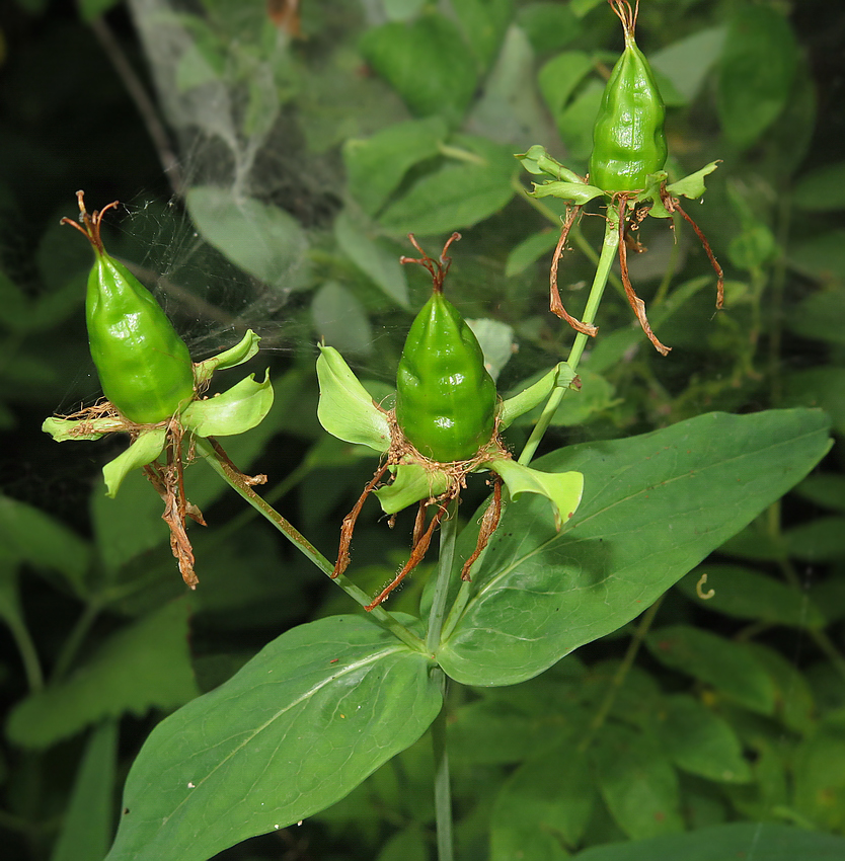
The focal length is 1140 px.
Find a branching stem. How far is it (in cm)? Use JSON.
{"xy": [580, 338], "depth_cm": 14.0}
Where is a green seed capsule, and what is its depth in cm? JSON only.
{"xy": [133, 339], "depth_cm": 12.3}
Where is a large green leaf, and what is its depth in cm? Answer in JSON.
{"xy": [620, 534], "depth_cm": 15.3}
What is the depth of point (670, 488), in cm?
15.6
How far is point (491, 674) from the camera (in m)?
0.142
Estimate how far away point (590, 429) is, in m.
0.183
